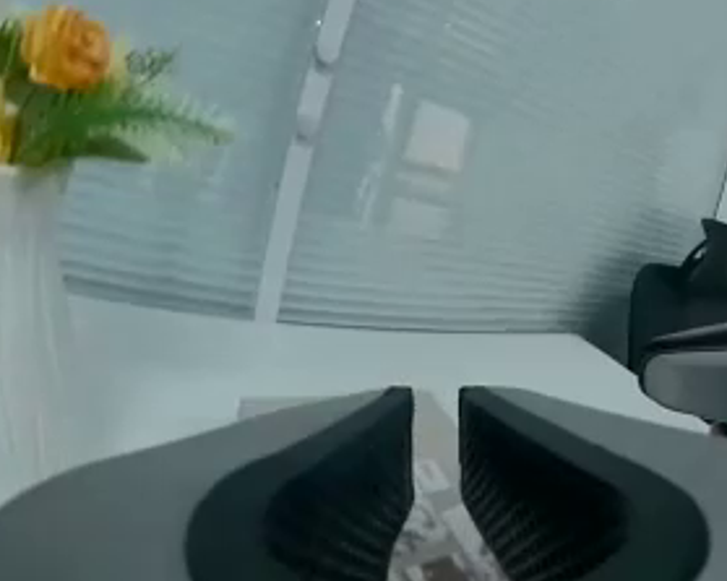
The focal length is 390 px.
camera range to the surface at x=394, y=162: 552 millimetres
camera-nearest of the surface at x=196, y=363 and the surface at x=186, y=293: The surface at x=196, y=363
the surface at x=478, y=22 depth (from camera): 483 millimetres
